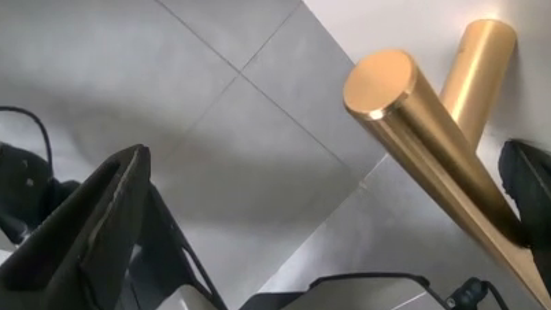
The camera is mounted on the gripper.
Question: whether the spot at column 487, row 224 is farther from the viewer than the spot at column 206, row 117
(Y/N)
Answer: N

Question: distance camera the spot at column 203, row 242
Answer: 822 mm

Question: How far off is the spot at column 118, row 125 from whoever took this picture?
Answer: 625 mm

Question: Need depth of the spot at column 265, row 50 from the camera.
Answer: 631 mm

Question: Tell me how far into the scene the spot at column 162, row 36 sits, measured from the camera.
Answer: 570 mm

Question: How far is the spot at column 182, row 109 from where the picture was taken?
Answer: 645 mm

